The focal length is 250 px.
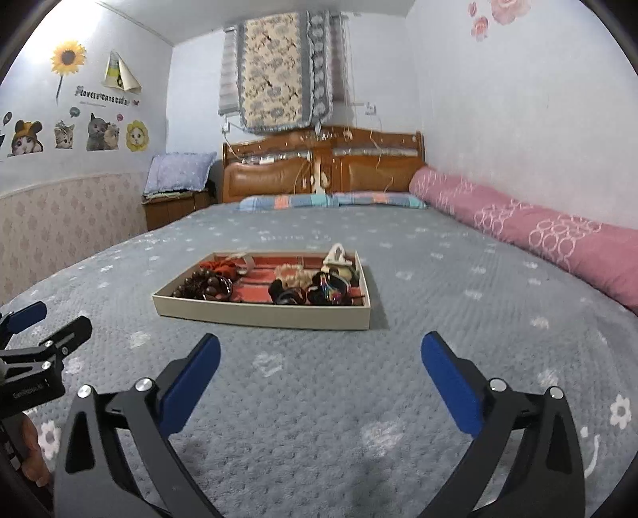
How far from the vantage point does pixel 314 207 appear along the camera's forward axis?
61.34 inches

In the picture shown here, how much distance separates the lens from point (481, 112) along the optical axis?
3.210ft

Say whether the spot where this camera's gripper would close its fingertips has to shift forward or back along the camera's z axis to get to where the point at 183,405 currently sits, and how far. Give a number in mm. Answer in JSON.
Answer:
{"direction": "back", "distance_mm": 62}

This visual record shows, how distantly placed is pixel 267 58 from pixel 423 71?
141.6 centimetres

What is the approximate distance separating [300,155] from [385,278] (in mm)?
1791

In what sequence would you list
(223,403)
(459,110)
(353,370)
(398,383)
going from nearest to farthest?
(223,403) < (398,383) < (353,370) < (459,110)

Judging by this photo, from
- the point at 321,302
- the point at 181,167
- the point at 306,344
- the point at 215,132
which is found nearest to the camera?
the point at 306,344

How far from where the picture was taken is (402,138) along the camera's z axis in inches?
74.72

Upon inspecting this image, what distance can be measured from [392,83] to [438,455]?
2479 mm

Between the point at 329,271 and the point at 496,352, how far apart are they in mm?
289

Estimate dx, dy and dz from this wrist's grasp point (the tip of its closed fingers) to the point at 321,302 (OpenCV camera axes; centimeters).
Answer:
(0.2, 2.3, 22.8)

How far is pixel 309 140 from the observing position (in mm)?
1942

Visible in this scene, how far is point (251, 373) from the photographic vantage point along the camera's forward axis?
23.5cm

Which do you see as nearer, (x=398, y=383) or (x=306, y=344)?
(x=398, y=383)

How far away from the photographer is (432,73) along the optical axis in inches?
55.29

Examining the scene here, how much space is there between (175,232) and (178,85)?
209.6 centimetres

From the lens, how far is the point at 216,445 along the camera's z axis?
14.2 centimetres

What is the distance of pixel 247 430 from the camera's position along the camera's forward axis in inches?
6.41

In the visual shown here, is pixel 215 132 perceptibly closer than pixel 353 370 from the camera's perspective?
No

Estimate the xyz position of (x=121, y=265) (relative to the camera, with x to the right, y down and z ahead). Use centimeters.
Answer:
(-59.1, 1.1, 55.8)

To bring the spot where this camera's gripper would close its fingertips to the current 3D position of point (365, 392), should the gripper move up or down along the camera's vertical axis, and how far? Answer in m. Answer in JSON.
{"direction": "down", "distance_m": 0.088}

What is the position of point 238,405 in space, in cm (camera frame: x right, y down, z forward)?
(-7.6, 13.3, 19.1)

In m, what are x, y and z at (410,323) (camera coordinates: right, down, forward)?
(0.122, 0.084, 0.310)

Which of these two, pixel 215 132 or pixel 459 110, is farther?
pixel 215 132

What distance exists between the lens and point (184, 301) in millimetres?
314

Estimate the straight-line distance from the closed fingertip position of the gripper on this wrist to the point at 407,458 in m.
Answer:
0.125

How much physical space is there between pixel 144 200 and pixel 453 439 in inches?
95.51
